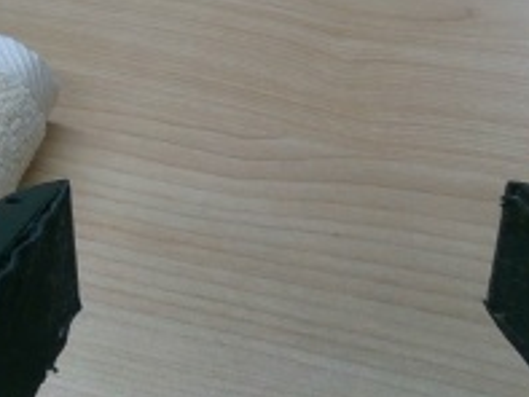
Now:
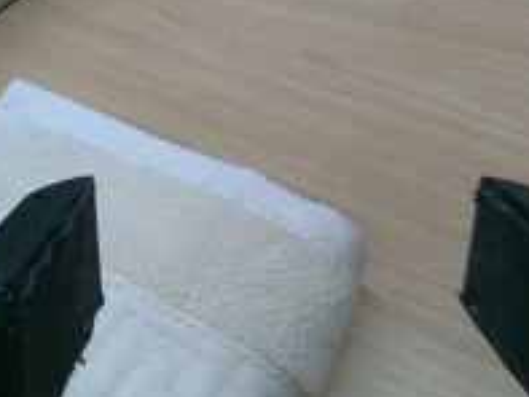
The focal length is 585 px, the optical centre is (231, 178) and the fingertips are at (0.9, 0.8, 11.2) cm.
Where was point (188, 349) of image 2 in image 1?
out of view
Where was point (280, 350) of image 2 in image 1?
out of view
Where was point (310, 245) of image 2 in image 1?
out of view
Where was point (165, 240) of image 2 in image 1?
out of view
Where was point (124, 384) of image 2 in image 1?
out of view
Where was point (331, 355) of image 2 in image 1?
[6, 162]
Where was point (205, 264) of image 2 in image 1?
out of view
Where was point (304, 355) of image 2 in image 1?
out of view
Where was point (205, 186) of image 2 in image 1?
out of view
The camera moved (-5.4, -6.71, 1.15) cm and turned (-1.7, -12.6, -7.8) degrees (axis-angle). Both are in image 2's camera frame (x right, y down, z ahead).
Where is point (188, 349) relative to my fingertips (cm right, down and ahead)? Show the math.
In image 1: out of view, so can't triangulate
Depth by eye ~ 15.9 cm
Right of the camera = (x - centre x) * depth / focal length = (188 - 231) * 15.9 / 585 = -1.2 cm
Down from the camera = (y - centre y) * depth / focal length = (349 - 178) * 15.9 / 585 = 4.6 cm
From the fingertips = (right, down, depth) - fingertips = (-1.2, 4.6, 15.9) - (0.9, 0.8, 11.2) = (-2.1, 3.8, 4.7) cm
Between the fingers? no
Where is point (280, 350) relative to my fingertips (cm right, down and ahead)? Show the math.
In image 1: out of view, so can't triangulate
Depth by eye ~ 15.9 cm
Right of the camera = (x - centre x) * depth / focal length = (280 - 231) * 15.9 / 585 = 1.3 cm
Down from the camera = (y - centre y) * depth / focal length = (350 - 178) * 15.9 / 585 = 4.7 cm
From the fingertips = (right, down, depth) - fingertips = (1.3, 4.7, 15.9) - (0.9, 0.8, 11.2) = (0.4, 3.9, 4.7) cm
Between the fingers? no
